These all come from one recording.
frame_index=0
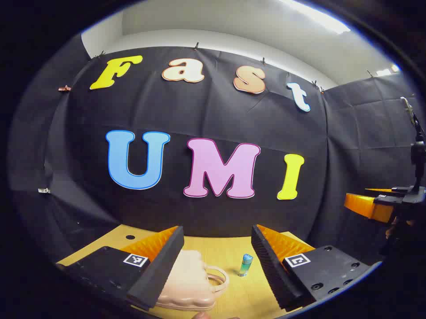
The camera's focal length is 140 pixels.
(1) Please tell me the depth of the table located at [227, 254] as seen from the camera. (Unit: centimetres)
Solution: 52.9 cm
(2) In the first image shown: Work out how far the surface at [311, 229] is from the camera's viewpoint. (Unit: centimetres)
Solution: 72.6 cm
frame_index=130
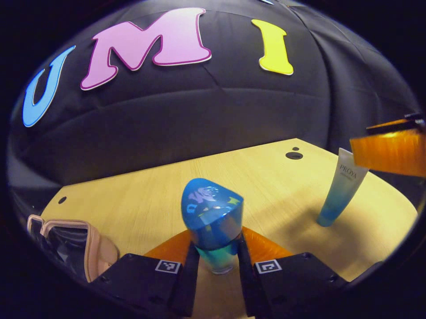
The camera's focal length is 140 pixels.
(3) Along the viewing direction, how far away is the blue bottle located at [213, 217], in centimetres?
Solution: 7.7 cm
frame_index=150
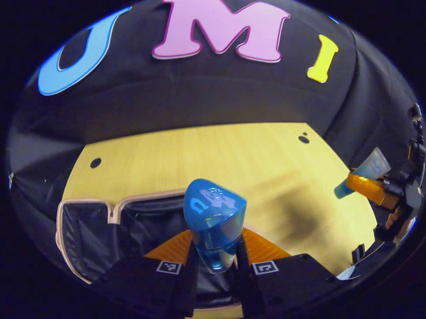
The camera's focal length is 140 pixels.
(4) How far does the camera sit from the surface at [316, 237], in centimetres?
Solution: 24.0 cm
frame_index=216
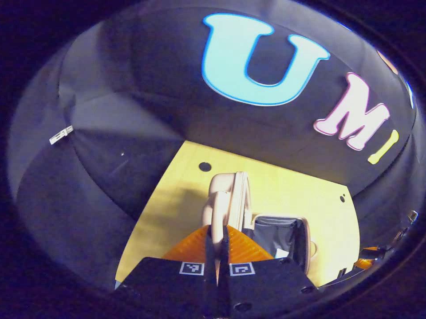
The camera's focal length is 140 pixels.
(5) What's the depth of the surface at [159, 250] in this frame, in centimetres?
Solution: 31.5 cm
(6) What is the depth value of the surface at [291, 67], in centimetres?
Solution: 24.2 cm
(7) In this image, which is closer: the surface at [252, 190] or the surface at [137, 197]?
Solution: the surface at [252, 190]
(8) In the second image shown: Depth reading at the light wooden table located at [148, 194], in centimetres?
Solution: 30.1 cm
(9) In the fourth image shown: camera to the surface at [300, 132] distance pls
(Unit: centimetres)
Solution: 41.9 cm
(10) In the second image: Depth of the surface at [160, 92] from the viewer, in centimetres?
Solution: 30.5 cm
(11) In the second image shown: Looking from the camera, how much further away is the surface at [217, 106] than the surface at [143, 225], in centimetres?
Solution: 14.5 cm
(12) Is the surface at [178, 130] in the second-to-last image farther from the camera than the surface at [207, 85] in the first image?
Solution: no
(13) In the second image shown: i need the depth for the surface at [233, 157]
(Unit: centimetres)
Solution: 41.3 cm
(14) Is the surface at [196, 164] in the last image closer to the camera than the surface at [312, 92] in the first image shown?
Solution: yes
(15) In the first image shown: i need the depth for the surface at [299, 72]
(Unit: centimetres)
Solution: 68.4 cm
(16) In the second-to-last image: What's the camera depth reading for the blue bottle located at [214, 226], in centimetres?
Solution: 7.3 cm
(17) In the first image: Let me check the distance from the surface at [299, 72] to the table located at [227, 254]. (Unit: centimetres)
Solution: 135.0 cm
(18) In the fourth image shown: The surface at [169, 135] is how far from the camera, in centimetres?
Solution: 63.3 cm
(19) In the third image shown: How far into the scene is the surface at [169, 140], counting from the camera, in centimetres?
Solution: 48.6 cm
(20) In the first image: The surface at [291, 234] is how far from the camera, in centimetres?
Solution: 69.0 cm
